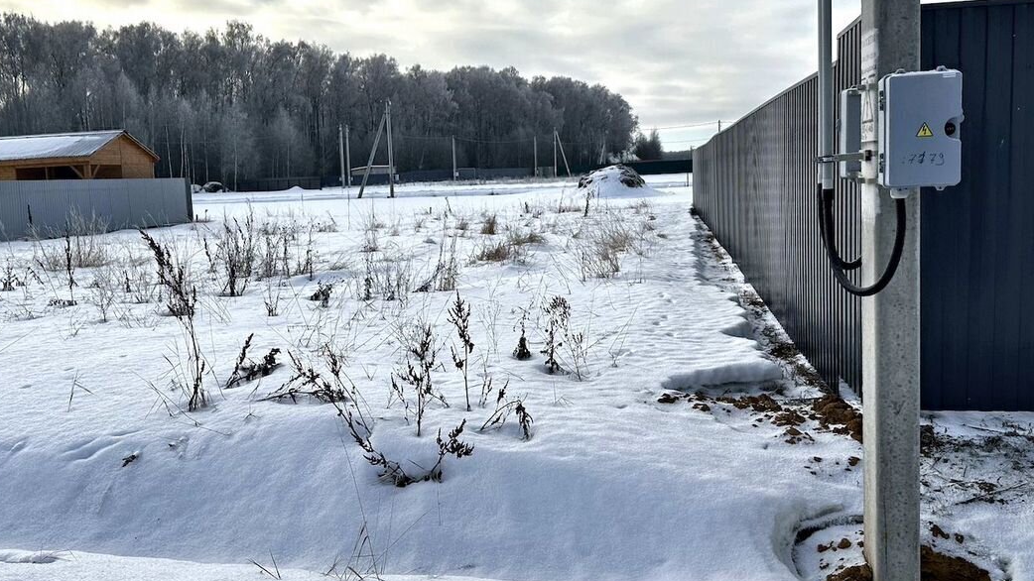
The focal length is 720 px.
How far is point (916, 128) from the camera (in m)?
2.252
